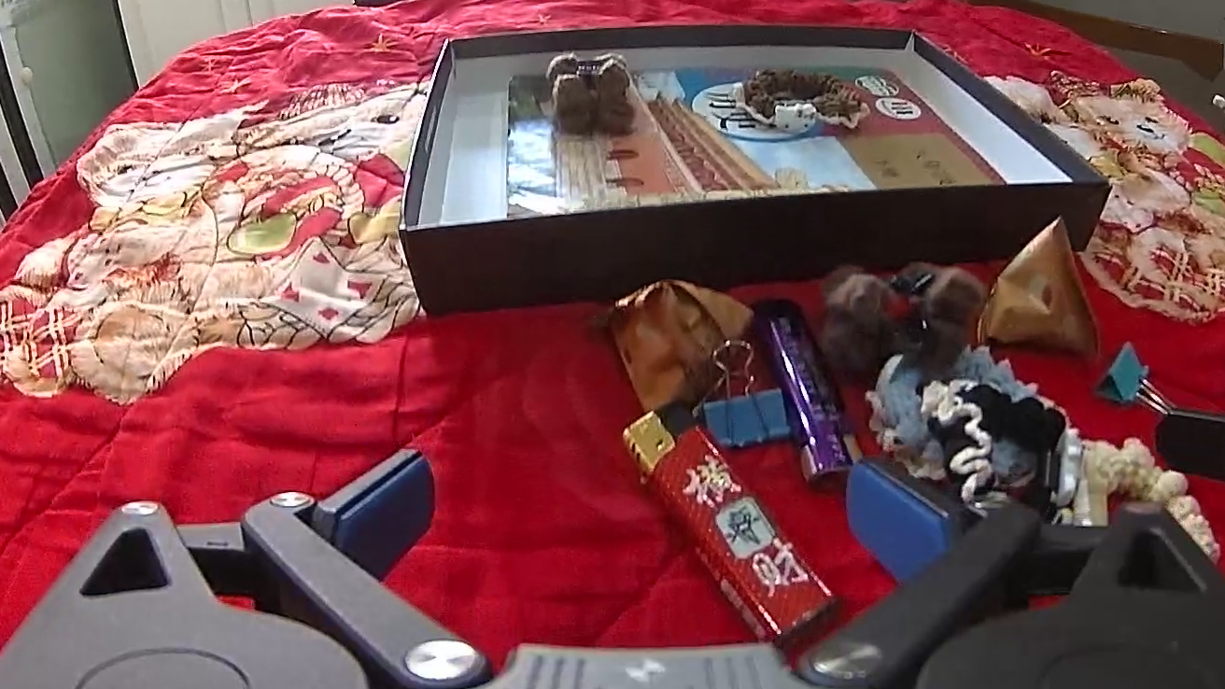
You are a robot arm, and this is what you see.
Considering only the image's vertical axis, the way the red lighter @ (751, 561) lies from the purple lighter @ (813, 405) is down.
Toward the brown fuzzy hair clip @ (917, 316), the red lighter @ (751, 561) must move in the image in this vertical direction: up.
